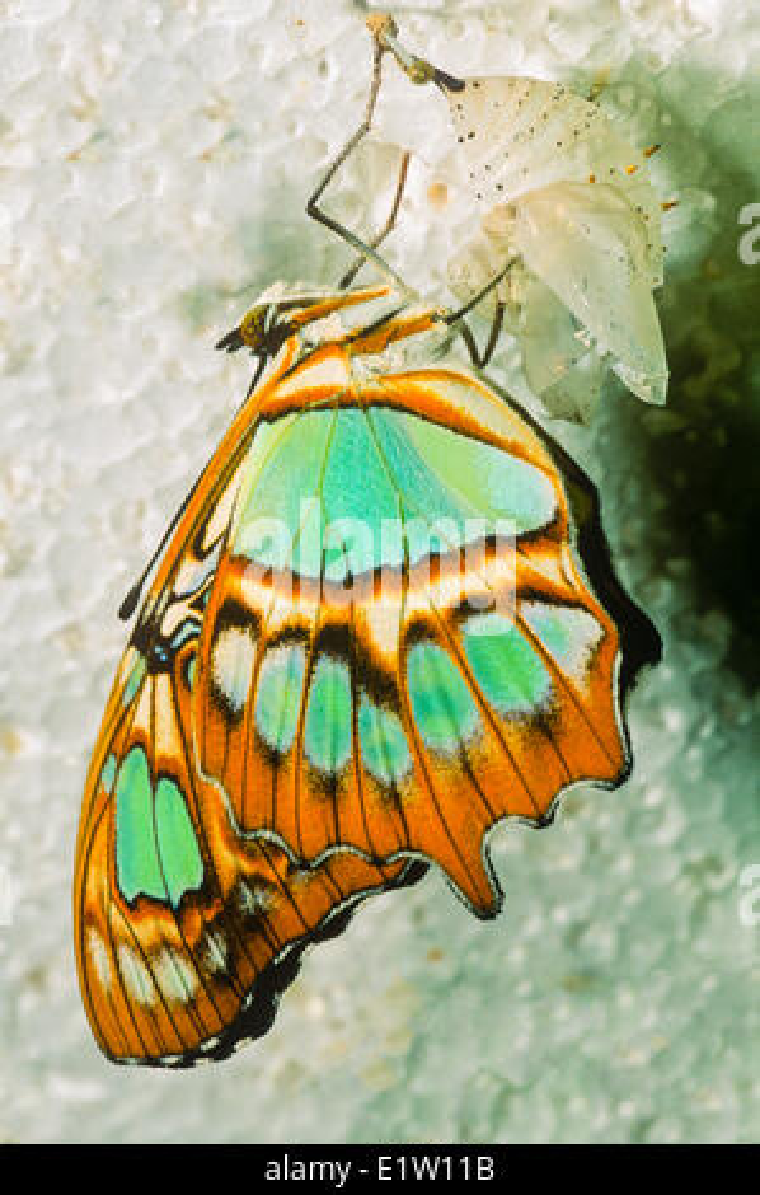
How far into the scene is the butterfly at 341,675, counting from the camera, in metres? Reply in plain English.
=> The camera is separated from the butterfly at 341,675 by 0.118 metres.
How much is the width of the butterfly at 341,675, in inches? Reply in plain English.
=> Side to side, the width of the butterfly at 341,675 is about 1.2 inches.
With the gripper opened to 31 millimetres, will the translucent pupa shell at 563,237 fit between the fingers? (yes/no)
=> Yes
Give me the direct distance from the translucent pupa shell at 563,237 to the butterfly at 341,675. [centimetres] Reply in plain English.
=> The estimated distance from the butterfly at 341,675 to the translucent pupa shell at 563,237 is 2.9 centimetres.
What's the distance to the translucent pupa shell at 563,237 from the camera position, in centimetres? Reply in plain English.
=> The translucent pupa shell at 563,237 has a depth from the camera of 12.0 centimetres.
